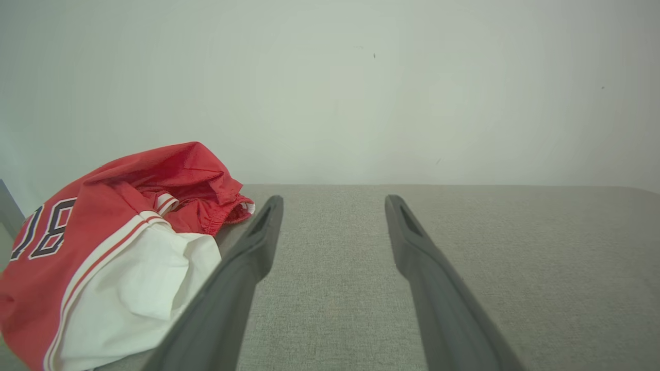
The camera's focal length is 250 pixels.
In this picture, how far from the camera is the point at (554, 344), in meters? 0.206 meters
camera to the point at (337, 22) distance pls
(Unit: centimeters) 52.8 centimeters
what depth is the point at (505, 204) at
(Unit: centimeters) 40.8 centimeters
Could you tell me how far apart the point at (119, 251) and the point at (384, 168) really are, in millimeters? 570 millimeters
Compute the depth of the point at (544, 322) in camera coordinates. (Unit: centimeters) 22.2 centimeters
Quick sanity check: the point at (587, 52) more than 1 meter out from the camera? nope
